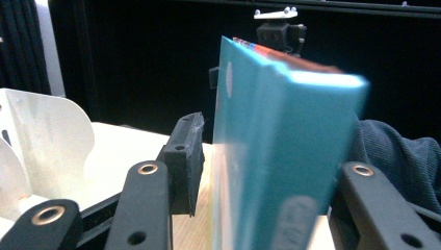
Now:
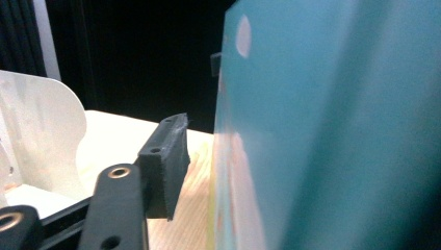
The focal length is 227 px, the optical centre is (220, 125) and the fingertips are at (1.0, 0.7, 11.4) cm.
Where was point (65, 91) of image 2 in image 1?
[73, 107]
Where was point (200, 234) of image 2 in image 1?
[200, 241]
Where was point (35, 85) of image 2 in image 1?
[46, 103]
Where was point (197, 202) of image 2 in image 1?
[197, 212]
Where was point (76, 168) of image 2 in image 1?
[83, 179]
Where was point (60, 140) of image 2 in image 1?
[69, 152]
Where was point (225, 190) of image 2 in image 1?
[220, 199]
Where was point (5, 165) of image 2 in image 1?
[19, 175]
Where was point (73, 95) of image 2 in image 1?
[81, 111]
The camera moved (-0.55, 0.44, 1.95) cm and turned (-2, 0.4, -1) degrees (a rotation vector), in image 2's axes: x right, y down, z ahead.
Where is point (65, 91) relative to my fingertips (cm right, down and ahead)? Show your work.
Match in image 1: (73, 107)
Lens distortion: small
Corrected for the turn = (73, 107) rotated by (2, -0.4, 1) degrees = (71, 96)
Parallax in x = 71 - 65 = 6 px, too small to triangulate
Depth ~ 24.8 cm
Right of the camera ~ -17.2 cm
Down from the camera ~ -3.8 cm
From the fingertips = (right, down, depth) - fingertips = (-17.2, -3.8, 24.8) - (1.0, 0.7, 11.4) = (-18.2, -4.5, 13.4) cm
Between the fingers? no
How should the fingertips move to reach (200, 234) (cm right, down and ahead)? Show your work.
Match in image 1: (200, 241)
Lens distortion: small
Corrected for the turn = (200, 241) rotated by (2, -0.4, 1) degrees = (197, 231)
Parallax in x = 197 - 200 = -3 px, too small to triangulate
Depth ~ 28.9 cm
Right of the camera = (x - centre x) * depth / focal length = (200 - 220) * 28.9 / 227 = -2.5 cm
Down from the camera = (y - centre y) * depth / focal length = (234 - 125) * 28.9 / 227 = 13.9 cm
From the fingertips = (right, down, depth) - fingertips = (-2.5, 13.9, 28.9) - (1.0, 0.7, 11.4) = (-3.5, 13.2, 17.5) cm
Between the fingers? no
